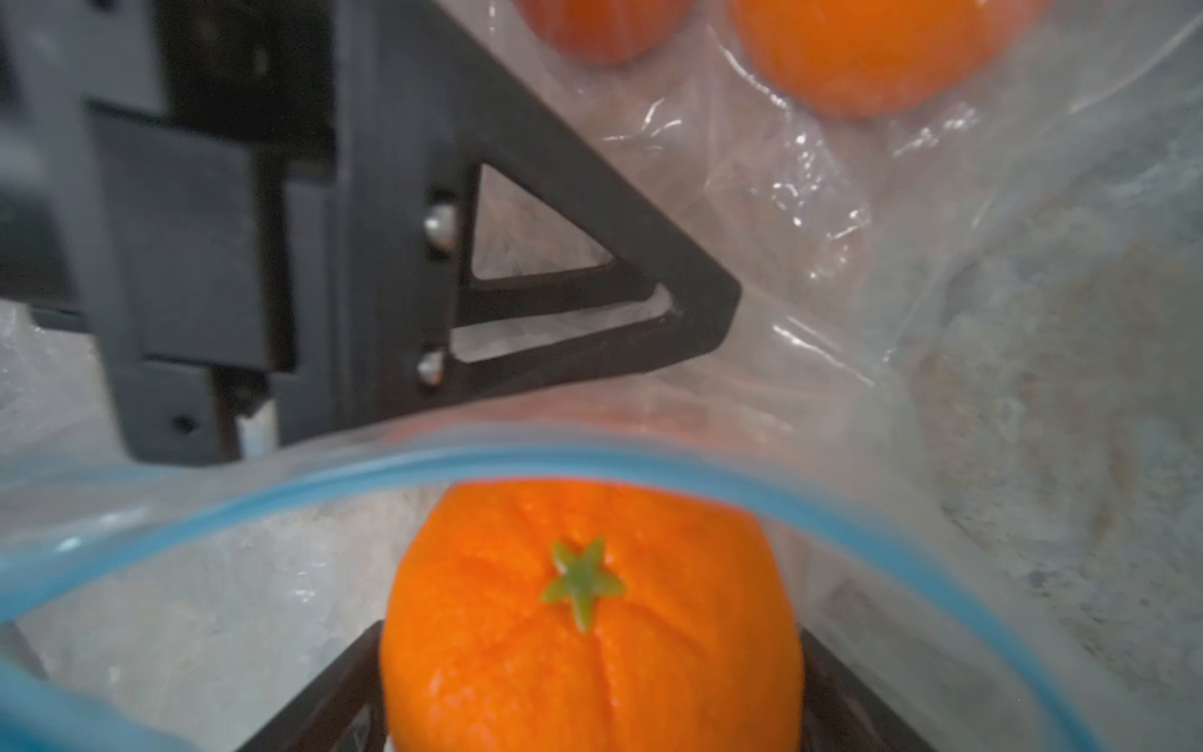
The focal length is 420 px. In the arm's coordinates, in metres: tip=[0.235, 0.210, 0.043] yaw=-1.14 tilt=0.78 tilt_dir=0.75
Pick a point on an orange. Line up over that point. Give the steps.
Orange: pixel (624, 643)
Where the gripper would land: (591, 629)
Error right in the picture: about 0.015 m
Error up in the picture: about 0.006 m, ignoring height (the point only appears below the landing spot because of the viewpoint)
Picture right, in the arm's axes = (cos(yaw), sin(yaw)) = (cos(-1.14), sin(-1.14)) = (0.418, -0.909)
Picture up, in the arm's axes = (-sin(yaw), cos(yaw)) = (0.909, 0.418)
Move = error right * picture right + error up * picture up = 0.015 * (0.418, -0.909) + 0.006 * (0.909, 0.418) = (0.012, -0.011) m
Target = tip + move = (0.235, 0.210) + (0.012, -0.011) = (0.247, 0.199) m
Length of the move = sqrt(0.012^2 + (-0.011)^2) = 0.016 m
Lined up before moving (within 0.02 m)? 0.016 < 0.02, so yes
